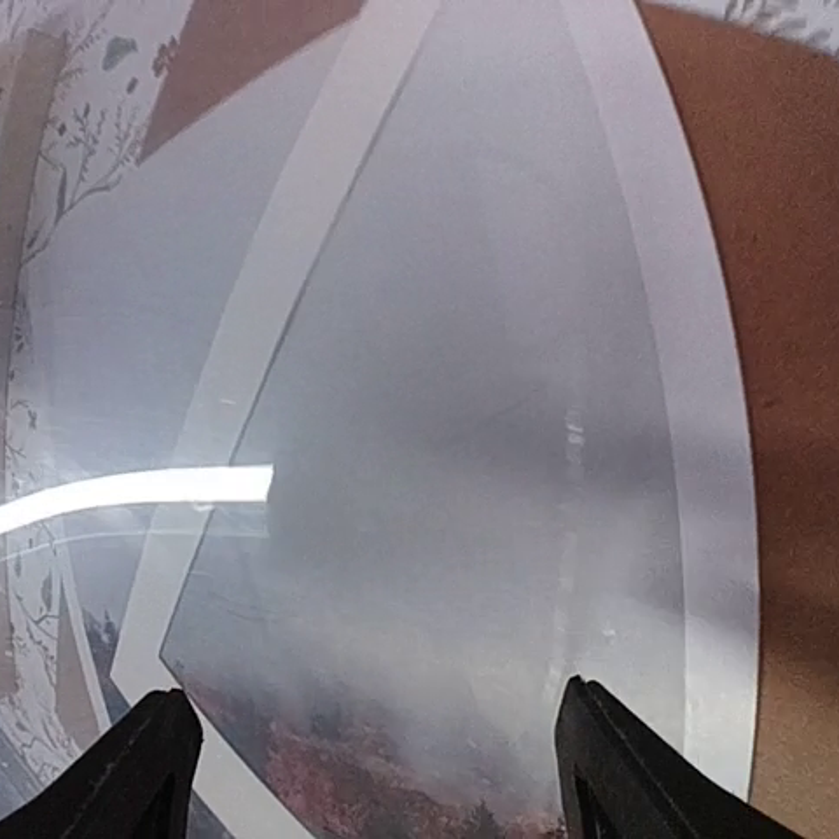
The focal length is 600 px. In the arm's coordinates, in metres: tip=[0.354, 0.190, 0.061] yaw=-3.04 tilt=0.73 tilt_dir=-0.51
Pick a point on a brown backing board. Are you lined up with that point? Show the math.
Brown backing board: at (806, 144)
Where the gripper would land, going straight down: (493, 627)
Error right in the picture: about 0.072 m
Error up in the picture: about 0.102 m
Picture right, in the arm's axes = (cos(yaw), sin(yaw)) = (cos(-3.04), sin(-3.04)) = (-0.995, -0.101)
Picture up, in the arm's axes = (-sin(yaw), cos(yaw)) = (0.101, -0.995)
Move = error right * picture right + error up * picture up = 0.072 * (-0.995, -0.101) + 0.102 * (0.101, -0.995) = (-0.061, -0.109) m
Target = tip + move = (0.354, 0.190) + (-0.061, -0.109) = (0.293, 0.081) m
Distance to move = sqrt((-0.061)^2 + (-0.109)^2) = 0.125 m
Lined up (within 0.02 m)? 0.125 >= 0.02, so no
